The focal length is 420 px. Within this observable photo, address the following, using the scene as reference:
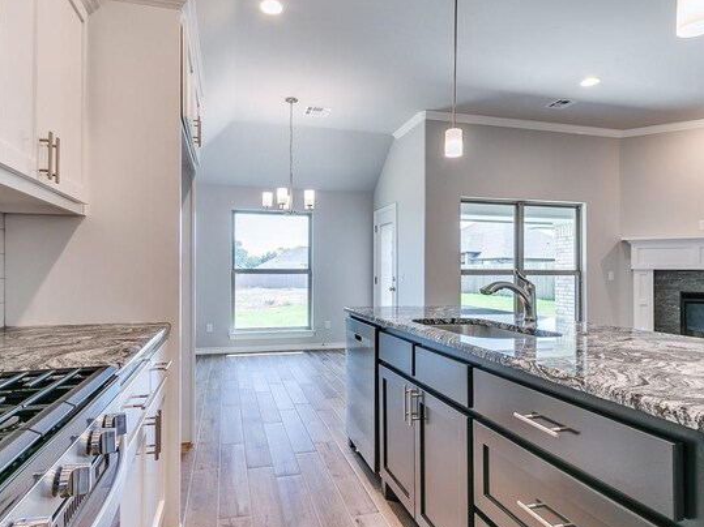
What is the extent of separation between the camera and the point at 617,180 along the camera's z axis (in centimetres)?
548

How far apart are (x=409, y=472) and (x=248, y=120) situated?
4.34 meters

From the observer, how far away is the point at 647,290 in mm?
5324

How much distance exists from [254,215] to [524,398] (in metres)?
5.59

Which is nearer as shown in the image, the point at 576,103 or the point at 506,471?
the point at 506,471

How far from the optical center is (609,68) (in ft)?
12.6

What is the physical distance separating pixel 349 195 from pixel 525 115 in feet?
8.79

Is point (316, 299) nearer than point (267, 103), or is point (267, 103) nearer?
point (267, 103)

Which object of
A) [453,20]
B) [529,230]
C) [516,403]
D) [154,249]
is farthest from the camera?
[529,230]

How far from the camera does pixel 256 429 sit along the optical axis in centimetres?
324

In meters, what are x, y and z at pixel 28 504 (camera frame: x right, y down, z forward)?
(-0.50, 0.37, 0.62)

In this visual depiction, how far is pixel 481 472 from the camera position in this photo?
141 cm

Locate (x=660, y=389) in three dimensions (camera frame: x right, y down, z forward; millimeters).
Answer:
(646, 265, 923)

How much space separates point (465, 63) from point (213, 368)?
14.1 ft

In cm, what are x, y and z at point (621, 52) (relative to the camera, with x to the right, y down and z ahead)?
(218, -172, 356)

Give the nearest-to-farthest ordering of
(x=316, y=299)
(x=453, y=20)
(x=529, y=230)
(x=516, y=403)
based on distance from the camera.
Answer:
(x=516, y=403), (x=453, y=20), (x=529, y=230), (x=316, y=299)

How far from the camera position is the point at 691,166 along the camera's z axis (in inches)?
205

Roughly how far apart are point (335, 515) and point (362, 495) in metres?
0.24

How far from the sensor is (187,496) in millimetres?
2264

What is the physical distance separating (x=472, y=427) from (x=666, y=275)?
509 centimetres

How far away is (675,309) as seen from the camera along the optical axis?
17.0 feet

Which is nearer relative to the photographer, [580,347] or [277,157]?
[580,347]

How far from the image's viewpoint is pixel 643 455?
34.4 inches
